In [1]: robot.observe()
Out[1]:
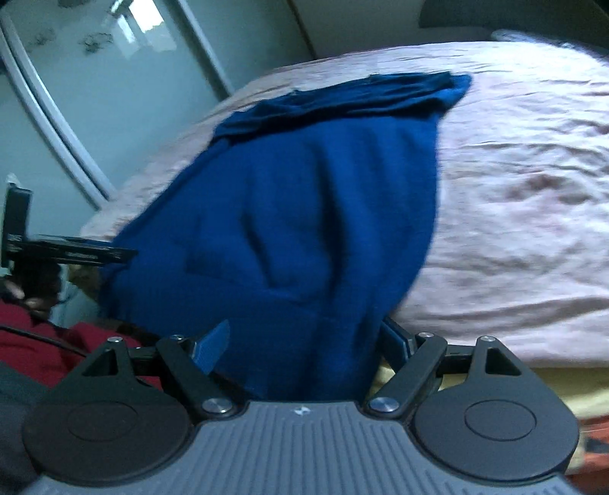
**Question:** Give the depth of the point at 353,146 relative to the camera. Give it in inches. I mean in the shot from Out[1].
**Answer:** Approx. 11.1 inches

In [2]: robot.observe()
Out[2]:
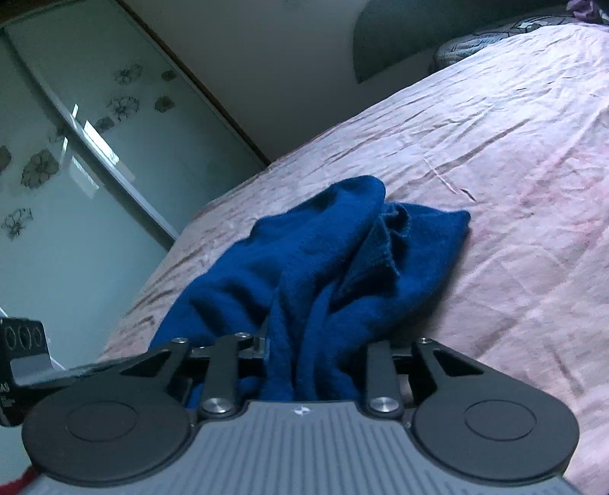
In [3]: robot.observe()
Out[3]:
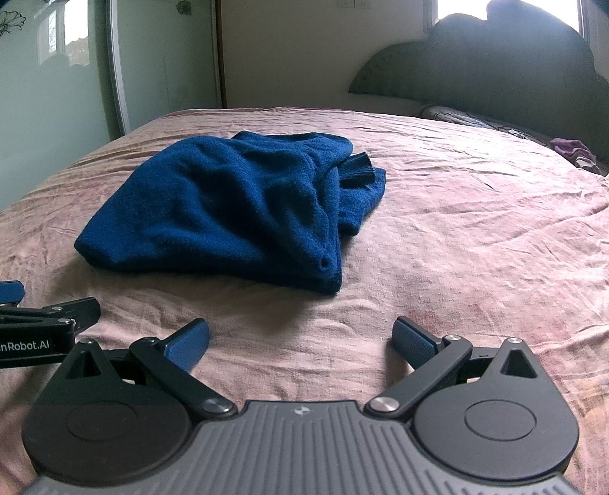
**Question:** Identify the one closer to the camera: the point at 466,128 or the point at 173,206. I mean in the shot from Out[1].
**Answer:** The point at 466,128

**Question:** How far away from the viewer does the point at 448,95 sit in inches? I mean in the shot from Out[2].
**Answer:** Approx. 12.5 inches

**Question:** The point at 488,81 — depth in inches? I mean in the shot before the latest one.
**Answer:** Approx. 10.5 inches

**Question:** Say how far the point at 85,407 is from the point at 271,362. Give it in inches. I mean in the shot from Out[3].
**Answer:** Approx. 3.6 inches

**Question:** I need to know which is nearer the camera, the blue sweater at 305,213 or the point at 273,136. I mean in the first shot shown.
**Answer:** The blue sweater at 305,213

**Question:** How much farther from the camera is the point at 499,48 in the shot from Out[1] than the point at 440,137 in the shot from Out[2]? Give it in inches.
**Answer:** 7.4 inches

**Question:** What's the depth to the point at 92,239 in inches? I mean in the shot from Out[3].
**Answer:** Approx. 6.4 inches

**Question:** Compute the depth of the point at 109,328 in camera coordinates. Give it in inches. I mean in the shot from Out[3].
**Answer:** Approx. 5.4 inches

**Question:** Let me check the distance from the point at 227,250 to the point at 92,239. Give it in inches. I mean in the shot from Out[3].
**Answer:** Approx. 4.3 inches

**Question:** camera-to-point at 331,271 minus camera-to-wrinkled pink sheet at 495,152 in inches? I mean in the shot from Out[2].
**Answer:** Approx. -1.6 inches

